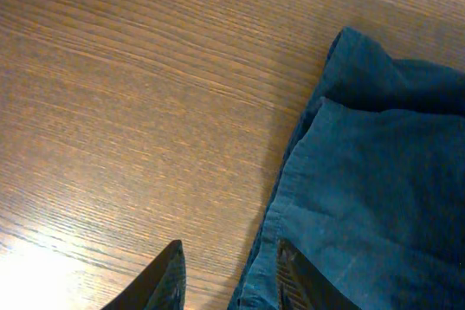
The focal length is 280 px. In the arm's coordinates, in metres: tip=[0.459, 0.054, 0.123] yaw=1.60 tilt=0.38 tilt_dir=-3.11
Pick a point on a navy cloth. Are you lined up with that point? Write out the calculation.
Navy cloth: pixel (389, 203)
Spot straight below the gripper: (232, 185)
Offset right in the picture ~ 0.128 m
Offset up in the picture ~ -0.015 m
Picture right, in the arm's axes = (cos(yaw), sin(yaw)) = (cos(1.60), sin(1.60)) = (-0.029, 1.000)
Picture up, in the arm's axes = (-sin(yaw), cos(yaw)) = (-1.000, -0.029)
Move = offset right * picture right + offset up * picture up = 0.128 * (-0.029, 1.000) + (-0.015) * (-1.000, -0.029) = (0.011, 0.128) m
Target = tip + move = (0.459, 0.054) + (0.011, 0.128) = (0.470, 0.182) m
Length of the move = sqrt(0.011**2 + 0.128**2) = 0.128 m
Lined up (within 0.02 m)? 0.128 >= 0.02, so no
